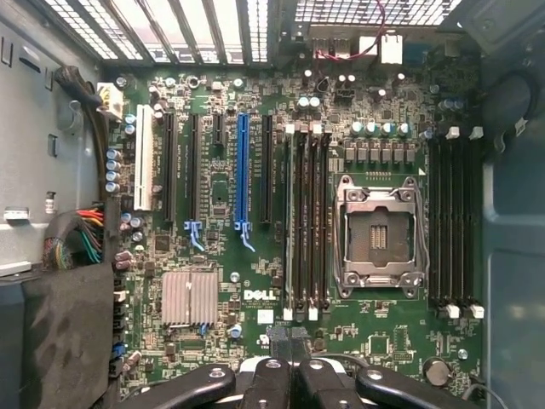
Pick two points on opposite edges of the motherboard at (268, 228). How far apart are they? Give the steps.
Real size ≈ 30.7 cm
Edges: (121, 231), (477, 225)
Size in the image = √((477 - 121)² + (231 - 225)²) = 356 px
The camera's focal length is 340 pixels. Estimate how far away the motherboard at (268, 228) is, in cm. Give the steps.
Depth = focal length × real size / size in the image = 340 × 30.7 / 356 = 29.3 cm
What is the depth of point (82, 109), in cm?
25.8
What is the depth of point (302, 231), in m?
0.286
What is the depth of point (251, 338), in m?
0.284
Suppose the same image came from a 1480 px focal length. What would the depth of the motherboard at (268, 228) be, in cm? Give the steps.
Depth = focal length × real size / size in the image = 1480 × 30.7 / 356 = 127.6 cm
